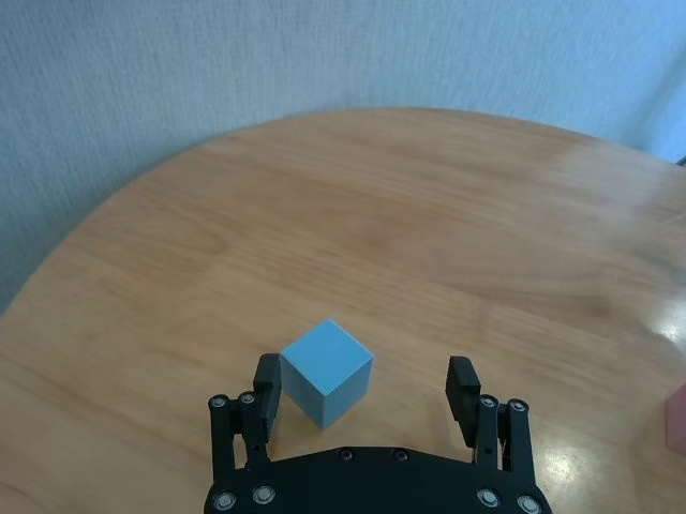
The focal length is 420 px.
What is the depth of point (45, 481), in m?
0.167
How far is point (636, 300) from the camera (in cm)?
26.8
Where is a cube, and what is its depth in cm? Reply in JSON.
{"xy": [325, 371], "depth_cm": 17.9}
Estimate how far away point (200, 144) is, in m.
0.387
